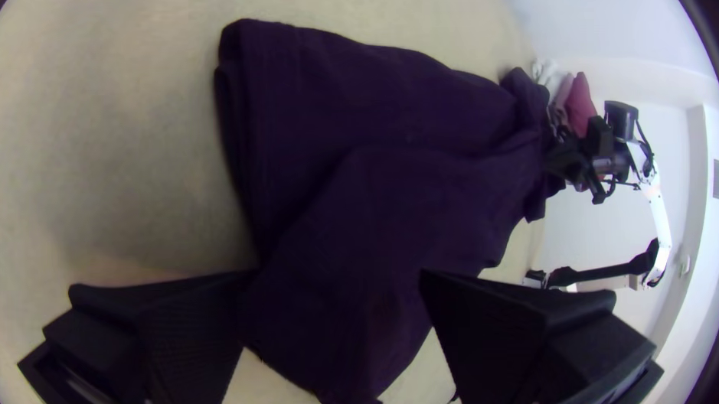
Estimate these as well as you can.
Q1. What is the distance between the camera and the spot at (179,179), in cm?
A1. It's 8cm away.

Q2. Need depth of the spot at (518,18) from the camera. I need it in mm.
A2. 452mm from the camera.

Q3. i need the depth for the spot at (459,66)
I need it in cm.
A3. That's 21cm.

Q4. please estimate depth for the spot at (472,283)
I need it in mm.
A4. Roughly 72mm.

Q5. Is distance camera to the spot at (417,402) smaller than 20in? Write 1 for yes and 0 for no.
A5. 1

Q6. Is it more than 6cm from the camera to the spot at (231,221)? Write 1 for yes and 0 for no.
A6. 1

